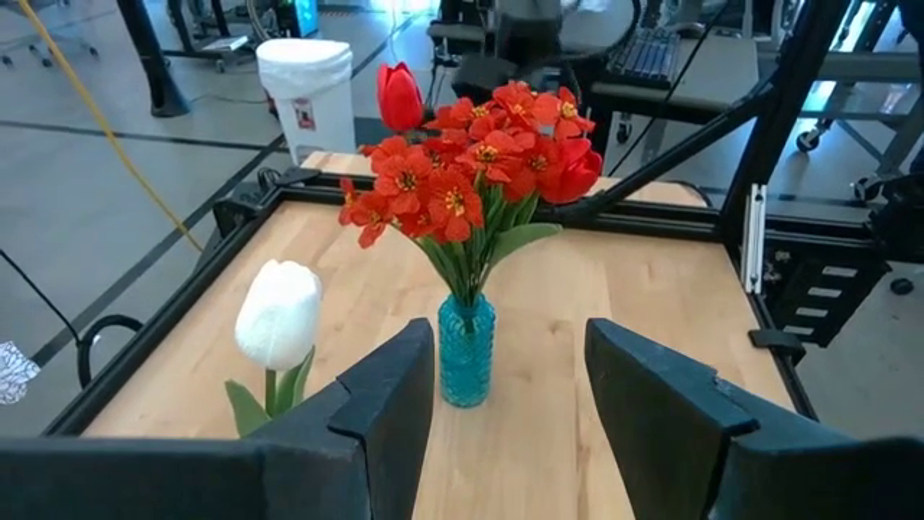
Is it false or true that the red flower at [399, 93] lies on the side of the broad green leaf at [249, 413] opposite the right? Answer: false
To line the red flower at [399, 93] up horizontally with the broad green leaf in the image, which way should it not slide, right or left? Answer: right
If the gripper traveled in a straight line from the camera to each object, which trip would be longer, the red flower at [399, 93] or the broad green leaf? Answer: the red flower
